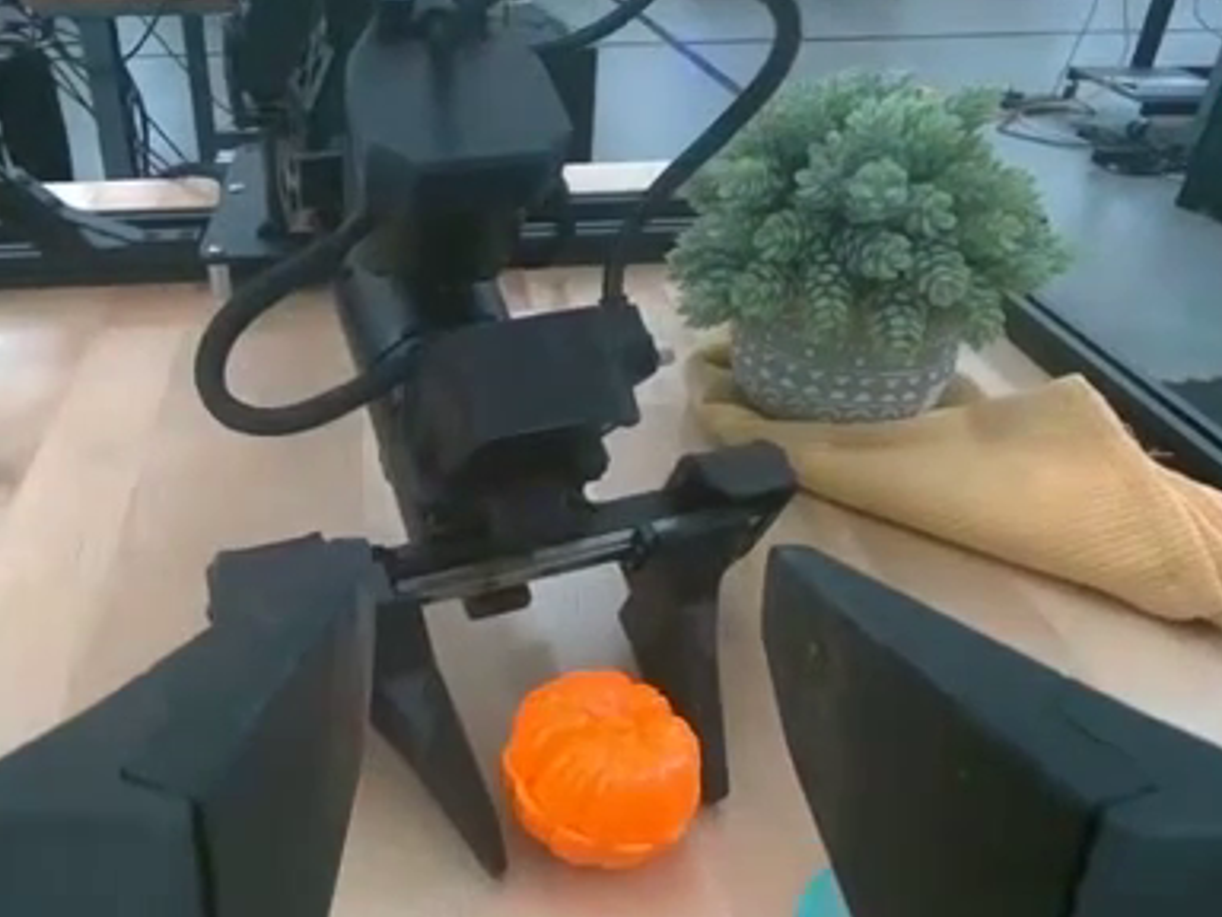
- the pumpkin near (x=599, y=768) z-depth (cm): 26
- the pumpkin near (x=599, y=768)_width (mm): 52
